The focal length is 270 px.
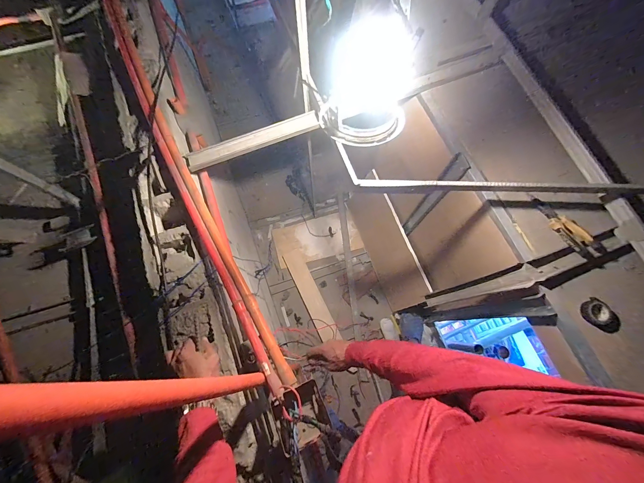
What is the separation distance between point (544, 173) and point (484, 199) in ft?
0.990

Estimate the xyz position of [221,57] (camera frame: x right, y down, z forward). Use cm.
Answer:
(-82.9, -151.7, 225.8)

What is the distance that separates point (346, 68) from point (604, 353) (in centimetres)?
135.3

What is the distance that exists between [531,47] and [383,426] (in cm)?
130.8

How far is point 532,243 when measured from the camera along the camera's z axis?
27.44 inches

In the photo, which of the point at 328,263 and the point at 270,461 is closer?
the point at 270,461

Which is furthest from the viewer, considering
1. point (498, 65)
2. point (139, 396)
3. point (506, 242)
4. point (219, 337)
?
point (498, 65)

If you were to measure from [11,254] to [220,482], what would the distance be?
109.6 centimetres

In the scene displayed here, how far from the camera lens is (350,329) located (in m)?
1.475

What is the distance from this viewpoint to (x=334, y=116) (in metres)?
0.439

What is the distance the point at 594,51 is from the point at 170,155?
1.196 m

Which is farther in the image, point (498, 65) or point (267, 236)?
point (267, 236)

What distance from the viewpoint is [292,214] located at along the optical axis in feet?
5.510

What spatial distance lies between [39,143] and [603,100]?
1.953 metres

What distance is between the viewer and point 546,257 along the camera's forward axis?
0.681 metres

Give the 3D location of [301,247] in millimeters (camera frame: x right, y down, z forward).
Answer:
(-120, 35, 1603)

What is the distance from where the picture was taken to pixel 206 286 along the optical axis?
667 millimetres

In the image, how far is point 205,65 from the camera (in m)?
2.203

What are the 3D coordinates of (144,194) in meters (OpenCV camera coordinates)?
(-0.486, -0.130, 0.747)

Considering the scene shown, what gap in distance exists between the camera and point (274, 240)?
5.315 ft

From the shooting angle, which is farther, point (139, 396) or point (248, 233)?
point (248, 233)

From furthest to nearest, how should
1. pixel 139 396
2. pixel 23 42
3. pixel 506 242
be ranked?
pixel 23 42, pixel 506 242, pixel 139 396

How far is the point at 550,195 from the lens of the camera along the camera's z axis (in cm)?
79.1
